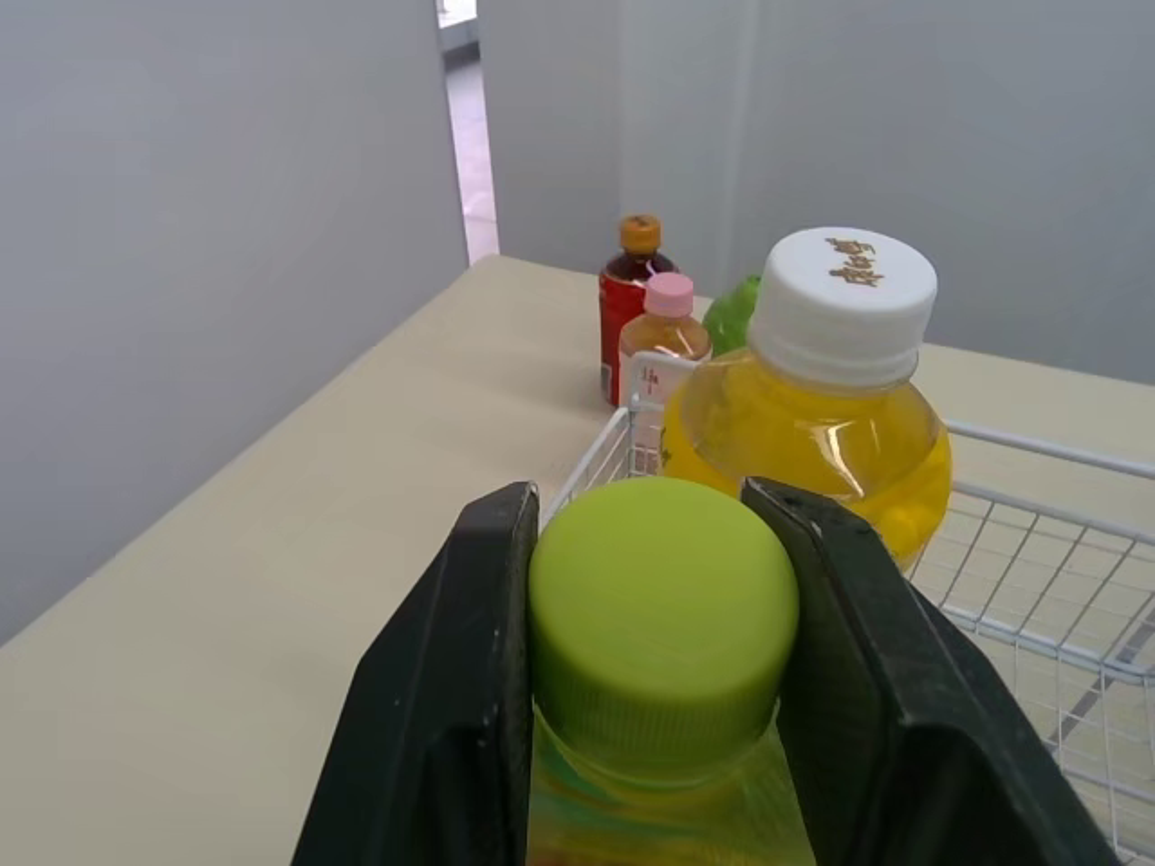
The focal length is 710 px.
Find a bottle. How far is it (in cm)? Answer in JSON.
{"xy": [623, 278], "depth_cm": 51.4}
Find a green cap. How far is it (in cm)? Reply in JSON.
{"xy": [663, 590], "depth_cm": 7.5}
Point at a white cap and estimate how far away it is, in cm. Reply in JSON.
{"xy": [849, 323], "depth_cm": 10.5}
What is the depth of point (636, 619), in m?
0.073
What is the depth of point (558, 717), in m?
0.077
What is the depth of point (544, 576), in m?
0.077
